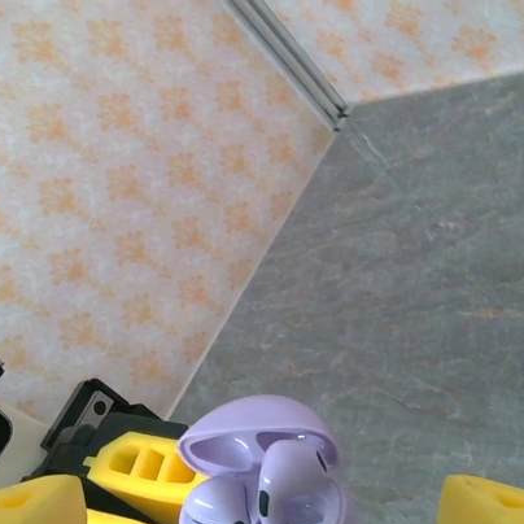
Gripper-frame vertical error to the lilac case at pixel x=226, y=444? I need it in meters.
0.023 down
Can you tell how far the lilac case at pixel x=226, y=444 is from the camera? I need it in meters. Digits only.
0.140
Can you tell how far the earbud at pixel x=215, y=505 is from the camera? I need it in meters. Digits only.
0.136
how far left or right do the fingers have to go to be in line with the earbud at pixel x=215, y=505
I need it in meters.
0.012 left
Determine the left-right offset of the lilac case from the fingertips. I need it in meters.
0.010 left
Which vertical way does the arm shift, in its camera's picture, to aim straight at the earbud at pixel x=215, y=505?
down
